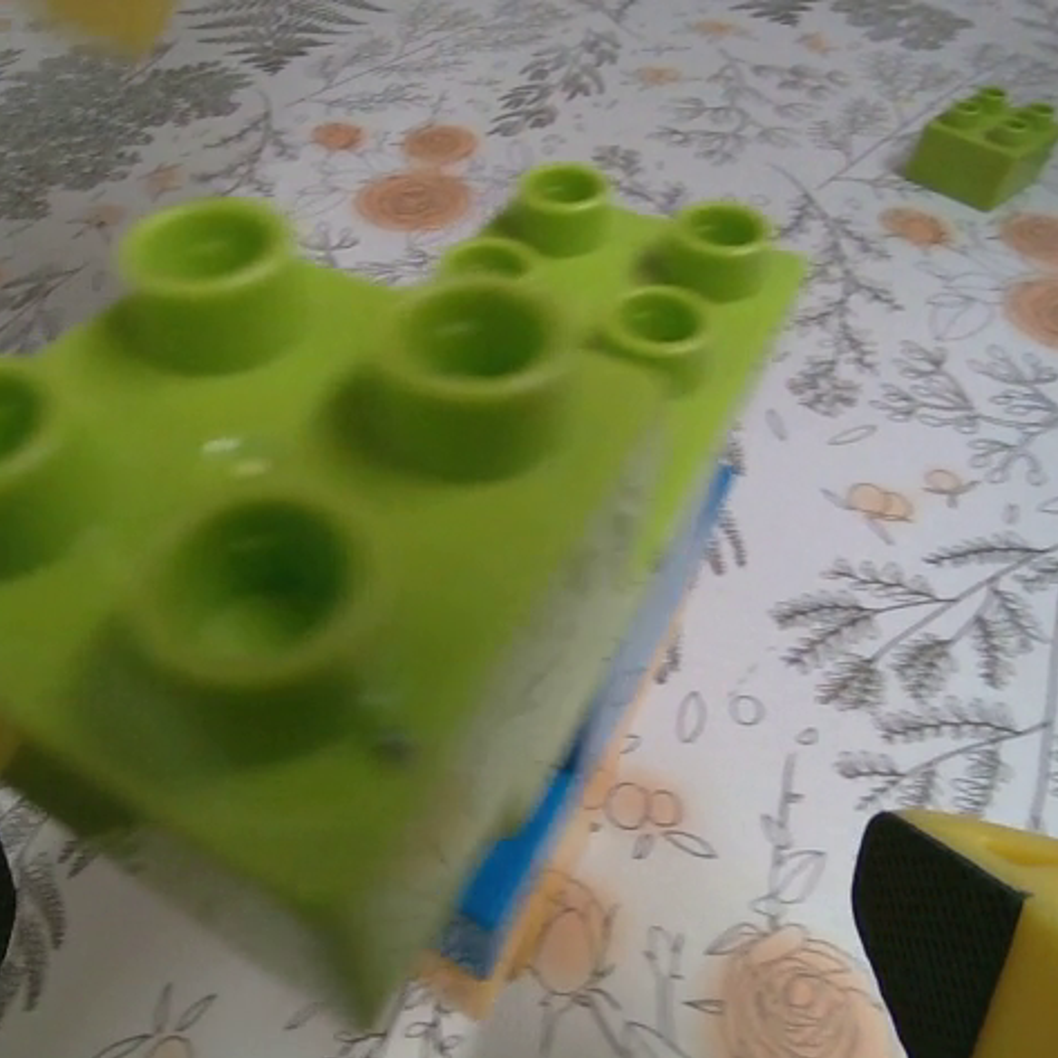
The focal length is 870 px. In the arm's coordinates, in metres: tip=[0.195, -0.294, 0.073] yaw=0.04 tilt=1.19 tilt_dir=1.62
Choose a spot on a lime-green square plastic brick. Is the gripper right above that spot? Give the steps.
Lime-green square plastic brick: pixel (983, 150)
Spot straight below the gripper: (429, 857)
Offset right in the picture ≈ 0.179 m
Offset up in the picture ≈ 0.237 m
Picture right, in the arm's axes = (cos(yaw), sin(yaw)) = (cos(0.04), sin(0.04)) = (0.999, 0.040)
Picture up, in the arm's axes = (-sin(yaw), cos(yaw)) = (-0.040, 0.999)
Move = offset right × picture right + offset up × picture up = 0.179 × (0.999, 0.040) + 0.237 × (-0.040, 0.999) = (0.169, 0.244) m
Goal = tip + move = (0.195, -0.294) + (0.169, 0.244) = (0.364, -0.050) m
Length of the move = √(0.169² + 0.244²) = 0.297 m
Lined up (within 0.02 m)? 0.297 ≥ 0.02, so no
